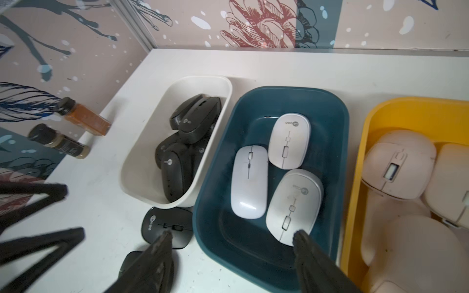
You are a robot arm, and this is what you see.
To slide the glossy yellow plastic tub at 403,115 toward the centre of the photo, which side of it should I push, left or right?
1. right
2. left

1

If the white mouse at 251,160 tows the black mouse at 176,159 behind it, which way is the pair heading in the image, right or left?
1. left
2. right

2

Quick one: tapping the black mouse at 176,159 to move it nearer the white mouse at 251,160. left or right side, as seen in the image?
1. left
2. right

1

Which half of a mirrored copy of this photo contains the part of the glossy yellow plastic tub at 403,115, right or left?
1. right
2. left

2

